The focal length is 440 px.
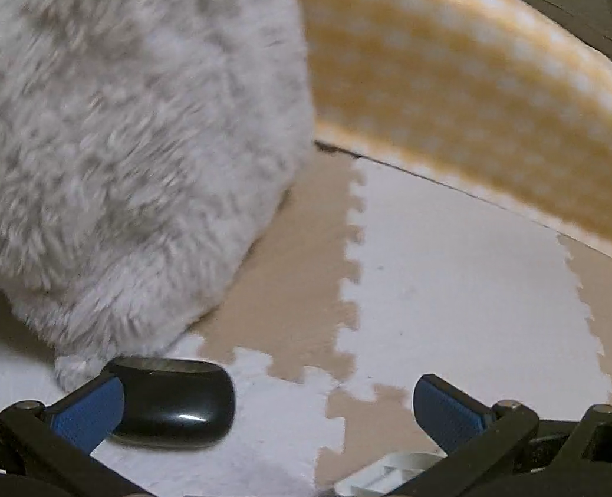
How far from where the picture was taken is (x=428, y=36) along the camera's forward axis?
1.213 feet

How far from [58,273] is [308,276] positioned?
7.82 inches

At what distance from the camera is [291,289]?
1.068 ft

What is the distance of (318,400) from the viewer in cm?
26.6

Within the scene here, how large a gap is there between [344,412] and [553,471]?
0.21 meters

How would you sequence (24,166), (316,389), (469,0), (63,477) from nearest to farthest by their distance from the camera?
1. (63,477)
2. (24,166)
3. (316,389)
4. (469,0)

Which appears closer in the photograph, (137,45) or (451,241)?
(137,45)

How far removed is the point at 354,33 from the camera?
0.39m

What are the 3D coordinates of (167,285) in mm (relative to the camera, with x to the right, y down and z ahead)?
(-74, 20, 229)

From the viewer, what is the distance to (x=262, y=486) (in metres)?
0.22

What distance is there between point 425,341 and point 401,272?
71mm

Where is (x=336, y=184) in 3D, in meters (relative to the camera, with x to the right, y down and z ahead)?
(0.031, -0.064, 0.440)

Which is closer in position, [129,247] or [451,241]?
[129,247]

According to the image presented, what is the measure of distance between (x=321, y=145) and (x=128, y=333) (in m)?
0.34

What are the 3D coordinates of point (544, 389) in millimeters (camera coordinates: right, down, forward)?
(204, 115, 320)

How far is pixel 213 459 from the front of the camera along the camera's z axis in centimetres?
22.0

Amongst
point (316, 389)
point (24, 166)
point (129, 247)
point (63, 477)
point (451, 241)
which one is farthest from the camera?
point (451, 241)

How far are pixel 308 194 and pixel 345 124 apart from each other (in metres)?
0.12

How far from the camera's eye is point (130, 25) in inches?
6.07

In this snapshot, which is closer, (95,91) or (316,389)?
(95,91)

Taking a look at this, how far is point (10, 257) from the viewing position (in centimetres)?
15.8

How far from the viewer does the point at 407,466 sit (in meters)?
0.23

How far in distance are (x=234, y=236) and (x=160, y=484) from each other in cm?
14.9
